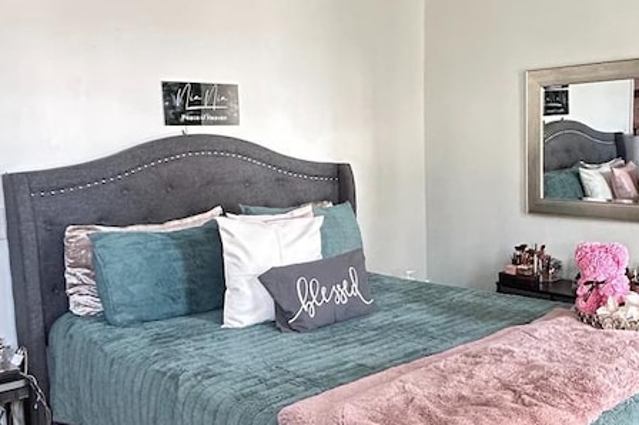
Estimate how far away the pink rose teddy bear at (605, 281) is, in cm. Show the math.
Edge pixels: (590, 242), (590, 319)
True size ≈ 24.0 cm
Apparent size = 319 - 242 = 77 px
Focal length ≈ 690 px
Distance from the camera = focal length × true size / apparent size = 690 × 24.0 / 77 = 215.1 cm
